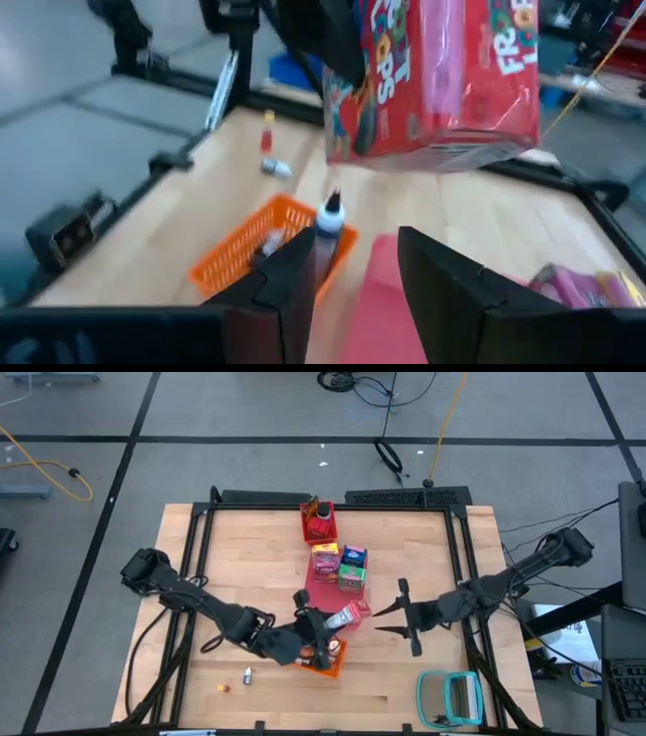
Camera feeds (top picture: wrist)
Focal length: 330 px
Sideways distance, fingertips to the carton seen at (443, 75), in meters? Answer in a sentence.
The side offset from the fingertips to the carton seen at (443, 75) works out to 0.03 meters right.
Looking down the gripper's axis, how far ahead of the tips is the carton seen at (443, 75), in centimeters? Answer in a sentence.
Counting only the direction the gripper points, the carton seen at (443, 75) is ahead of the jaw tips by 2 centimeters.
